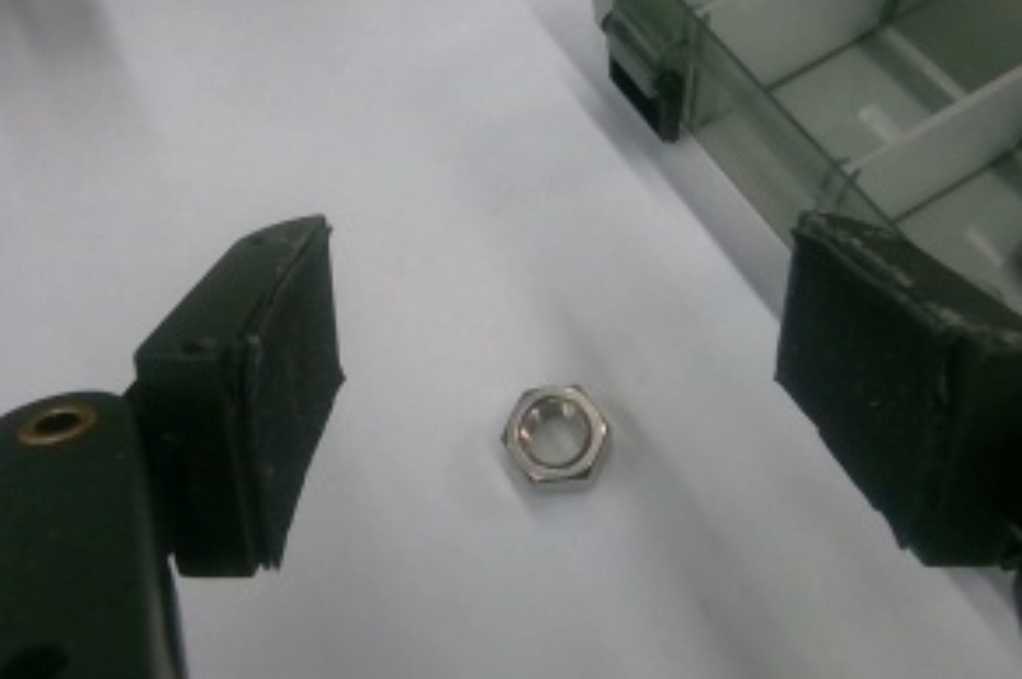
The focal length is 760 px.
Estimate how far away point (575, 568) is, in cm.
15.8
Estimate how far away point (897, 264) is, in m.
0.087
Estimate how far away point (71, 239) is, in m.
0.215
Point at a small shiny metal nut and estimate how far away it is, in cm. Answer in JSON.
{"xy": [551, 404], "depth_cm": 16.7}
